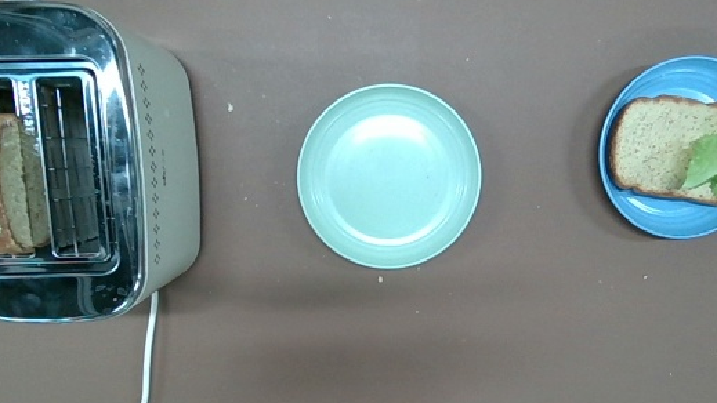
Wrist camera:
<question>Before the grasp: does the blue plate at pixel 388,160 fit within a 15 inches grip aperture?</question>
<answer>yep</answer>
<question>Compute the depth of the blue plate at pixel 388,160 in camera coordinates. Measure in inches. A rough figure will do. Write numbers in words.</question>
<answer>twenty-three inches</answer>
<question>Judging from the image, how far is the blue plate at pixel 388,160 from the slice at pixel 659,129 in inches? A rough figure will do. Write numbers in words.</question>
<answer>twelve inches</answer>
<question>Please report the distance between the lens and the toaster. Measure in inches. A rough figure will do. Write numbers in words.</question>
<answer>sixteen inches</answer>
